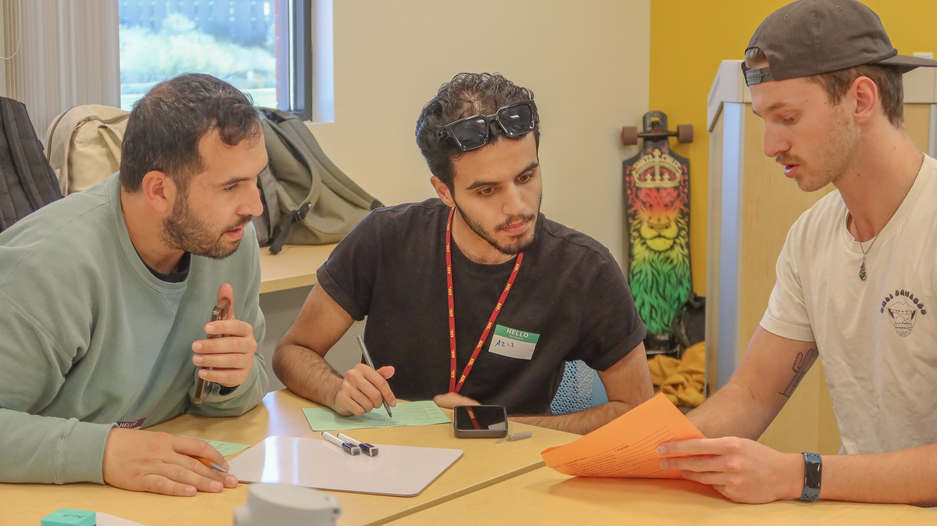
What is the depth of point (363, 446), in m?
1.278
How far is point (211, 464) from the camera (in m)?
1.183
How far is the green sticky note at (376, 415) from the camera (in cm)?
147.1
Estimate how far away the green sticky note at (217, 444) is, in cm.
130.1
